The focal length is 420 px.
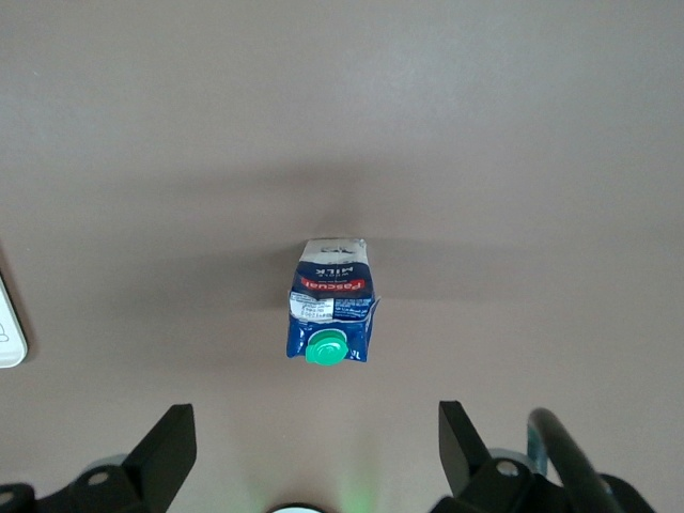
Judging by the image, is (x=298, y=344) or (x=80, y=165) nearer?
(x=298, y=344)

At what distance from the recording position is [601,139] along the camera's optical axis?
47.2cm

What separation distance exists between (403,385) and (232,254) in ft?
0.984

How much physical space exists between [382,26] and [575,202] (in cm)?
30.6

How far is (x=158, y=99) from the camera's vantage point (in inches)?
18.95

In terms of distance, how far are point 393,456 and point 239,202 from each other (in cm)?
44.3

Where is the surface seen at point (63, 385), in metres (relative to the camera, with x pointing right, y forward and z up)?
(-0.424, 0.618, -0.192)

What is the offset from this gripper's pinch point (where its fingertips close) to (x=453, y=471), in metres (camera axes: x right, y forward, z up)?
(0.044, -0.038, -0.006)

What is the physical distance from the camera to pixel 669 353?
1.817ft

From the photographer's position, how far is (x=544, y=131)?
472 mm

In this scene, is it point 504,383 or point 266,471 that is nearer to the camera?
point 504,383

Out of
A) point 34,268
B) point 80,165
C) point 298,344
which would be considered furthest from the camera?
point 34,268

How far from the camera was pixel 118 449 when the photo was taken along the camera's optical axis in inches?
25.75

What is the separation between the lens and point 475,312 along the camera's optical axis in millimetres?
548

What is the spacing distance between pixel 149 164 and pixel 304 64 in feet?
0.735

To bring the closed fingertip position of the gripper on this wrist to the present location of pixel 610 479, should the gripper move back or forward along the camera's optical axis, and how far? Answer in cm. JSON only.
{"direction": "back", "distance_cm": 6.5}

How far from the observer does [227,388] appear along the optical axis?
1.988 ft

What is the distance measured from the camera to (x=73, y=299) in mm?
570

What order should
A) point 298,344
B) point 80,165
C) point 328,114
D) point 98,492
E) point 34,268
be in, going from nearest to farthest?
point 98,492 → point 298,344 → point 328,114 → point 80,165 → point 34,268

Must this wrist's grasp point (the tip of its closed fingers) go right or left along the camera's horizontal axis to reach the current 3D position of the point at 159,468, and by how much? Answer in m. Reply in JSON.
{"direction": "left", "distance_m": 0.043}

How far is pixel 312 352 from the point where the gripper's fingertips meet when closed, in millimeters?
177

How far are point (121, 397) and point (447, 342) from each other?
0.490 metres

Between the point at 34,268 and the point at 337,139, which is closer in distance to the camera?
the point at 337,139

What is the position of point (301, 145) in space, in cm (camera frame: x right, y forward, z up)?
(-5.0, 49.1, 13.3)

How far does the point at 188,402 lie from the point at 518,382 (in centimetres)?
48.3

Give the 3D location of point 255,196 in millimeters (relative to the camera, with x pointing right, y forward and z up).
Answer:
(-110, 513, 77)

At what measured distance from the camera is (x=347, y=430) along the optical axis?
620 mm
